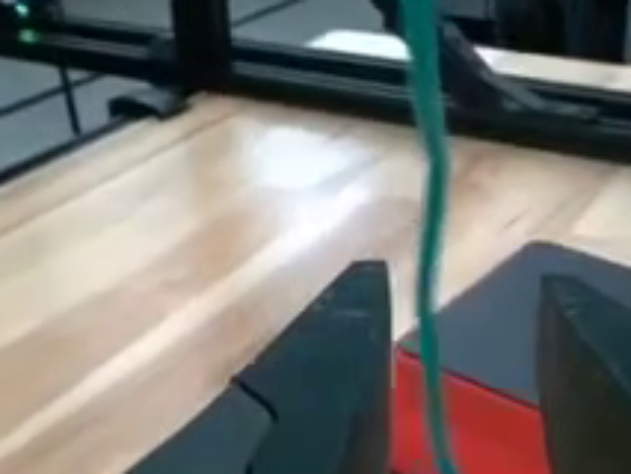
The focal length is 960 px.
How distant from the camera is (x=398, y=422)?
31.4cm

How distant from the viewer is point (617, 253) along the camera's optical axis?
463 mm

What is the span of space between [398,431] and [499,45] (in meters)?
2.428

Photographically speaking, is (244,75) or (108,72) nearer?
(244,75)

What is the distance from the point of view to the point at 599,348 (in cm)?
8.3

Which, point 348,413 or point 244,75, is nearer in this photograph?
point 348,413

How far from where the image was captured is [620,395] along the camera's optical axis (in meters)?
0.077

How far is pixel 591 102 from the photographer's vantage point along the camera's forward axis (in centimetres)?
60.2

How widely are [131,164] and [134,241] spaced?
3.99 inches

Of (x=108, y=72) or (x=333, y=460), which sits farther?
(x=108, y=72)

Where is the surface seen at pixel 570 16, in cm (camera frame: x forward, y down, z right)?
(253.4, -60.0, 69.5)

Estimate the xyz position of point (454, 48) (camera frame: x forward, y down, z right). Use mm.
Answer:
(587, -117, 87)

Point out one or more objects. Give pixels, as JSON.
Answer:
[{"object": "teal strand", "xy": [431, 176]}]

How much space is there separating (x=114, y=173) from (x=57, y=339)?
179 mm

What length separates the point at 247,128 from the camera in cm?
64.0

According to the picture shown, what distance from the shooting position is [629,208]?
50.4 cm

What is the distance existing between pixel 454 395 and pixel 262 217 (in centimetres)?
24.3

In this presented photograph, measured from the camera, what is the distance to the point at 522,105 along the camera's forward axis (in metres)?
0.578
